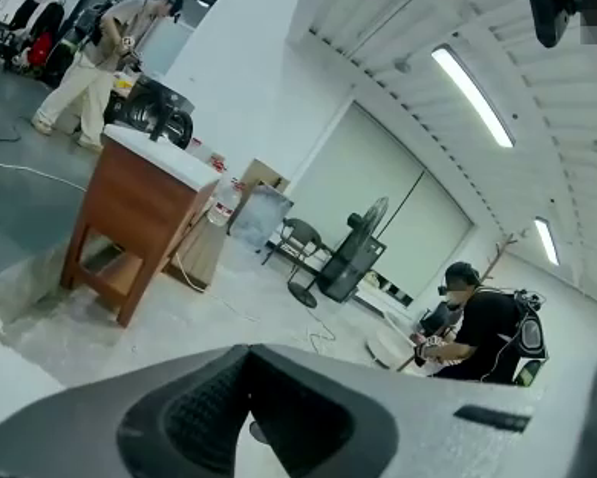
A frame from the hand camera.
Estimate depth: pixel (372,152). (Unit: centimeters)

Its depth is about 359.5 centimeters.

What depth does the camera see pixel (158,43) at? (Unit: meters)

The depth is 2.479 meters.

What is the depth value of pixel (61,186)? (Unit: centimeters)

About 82.4 centimeters.

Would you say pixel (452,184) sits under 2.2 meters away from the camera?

no

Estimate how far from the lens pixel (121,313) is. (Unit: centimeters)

Pixel (121,313) sits about 82.0 centimeters away.

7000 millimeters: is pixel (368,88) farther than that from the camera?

no

